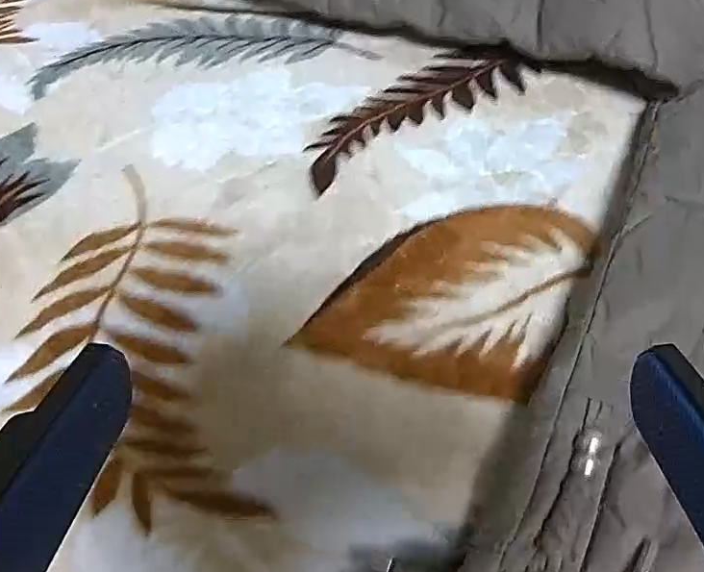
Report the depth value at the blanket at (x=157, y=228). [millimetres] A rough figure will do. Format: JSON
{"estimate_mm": 294}
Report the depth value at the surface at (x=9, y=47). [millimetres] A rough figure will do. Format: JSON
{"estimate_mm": 392}
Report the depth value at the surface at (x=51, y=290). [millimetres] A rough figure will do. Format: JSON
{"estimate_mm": 275}
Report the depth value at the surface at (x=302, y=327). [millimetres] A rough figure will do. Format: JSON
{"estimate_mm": 264}
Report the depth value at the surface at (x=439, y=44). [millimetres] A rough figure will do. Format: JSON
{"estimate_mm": 366}
